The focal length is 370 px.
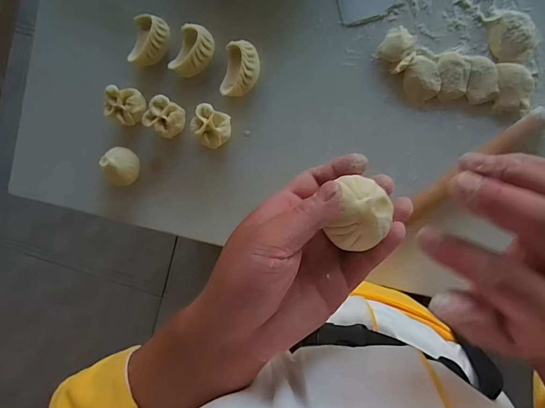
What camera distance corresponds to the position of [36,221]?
1433 millimetres

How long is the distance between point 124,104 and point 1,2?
123.4 centimetres

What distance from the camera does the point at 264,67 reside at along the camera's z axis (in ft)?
1.568

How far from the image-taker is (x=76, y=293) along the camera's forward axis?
1477 mm

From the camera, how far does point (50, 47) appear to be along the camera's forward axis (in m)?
0.548

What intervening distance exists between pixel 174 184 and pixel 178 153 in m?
0.041

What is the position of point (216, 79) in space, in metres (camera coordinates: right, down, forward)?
(-0.073, -0.161, 0.482)

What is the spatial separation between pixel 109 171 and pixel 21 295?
1331 millimetres

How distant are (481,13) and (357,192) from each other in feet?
1.231

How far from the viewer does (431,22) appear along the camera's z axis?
45.4 cm

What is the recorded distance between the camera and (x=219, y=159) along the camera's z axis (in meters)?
0.491

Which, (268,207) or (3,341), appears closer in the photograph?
(268,207)

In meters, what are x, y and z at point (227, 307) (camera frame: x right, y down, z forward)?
(-0.025, 0.058, 0.209)

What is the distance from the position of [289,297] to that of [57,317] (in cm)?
155.8

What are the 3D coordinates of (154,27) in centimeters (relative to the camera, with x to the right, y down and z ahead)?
(-14.6, -21.9, 46.1)

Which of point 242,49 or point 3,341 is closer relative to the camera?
point 242,49

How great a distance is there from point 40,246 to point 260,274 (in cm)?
155.0

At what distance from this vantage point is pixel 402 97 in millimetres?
458

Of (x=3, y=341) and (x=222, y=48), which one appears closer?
(x=222, y=48)

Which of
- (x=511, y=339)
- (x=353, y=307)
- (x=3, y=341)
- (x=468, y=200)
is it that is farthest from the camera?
(x=3, y=341)

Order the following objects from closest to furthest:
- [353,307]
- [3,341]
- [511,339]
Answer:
[511,339] → [353,307] → [3,341]

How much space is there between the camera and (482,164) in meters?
0.183

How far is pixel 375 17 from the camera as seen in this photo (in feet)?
1.512
